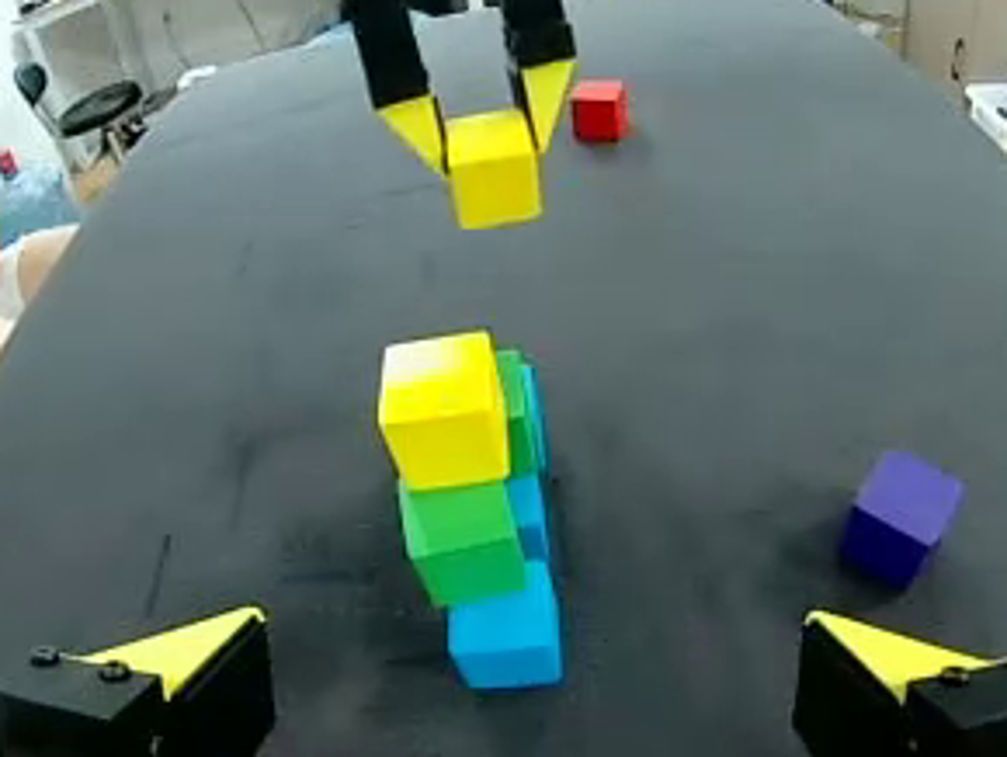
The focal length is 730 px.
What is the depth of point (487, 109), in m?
0.523
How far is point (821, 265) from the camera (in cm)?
35.0
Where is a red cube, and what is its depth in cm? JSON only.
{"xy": [602, 98], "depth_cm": 44.5}
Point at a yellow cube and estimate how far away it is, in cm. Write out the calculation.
Position in the image: (446, 442)
Opposite edges: (431, 338), (452, 486)
Size in pixels = sqrt((452 - 431)**2 + (486 - 338)**2) = 149 px
Real size ~ 4.2 cm
Distance = focal length * real size / size in pixels = 730 * 4.2 / 149 = 20.6 cm
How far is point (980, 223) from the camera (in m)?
0.358
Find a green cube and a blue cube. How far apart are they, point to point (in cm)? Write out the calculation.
Green cube: at (463, 539), depth ~ 19.4 cm
Blue cube: at (501, 637), depth ~ 20.2 cm
Difference in the image plane ~ 3.3 cm
Depth difference = 20.2 - 19.4 = 0.8 cm
Distance = sqrt(difference in the image plane**2 + depth difference**2) = sqrt(3.3**2 + 0.8**2) = 3.4 cm
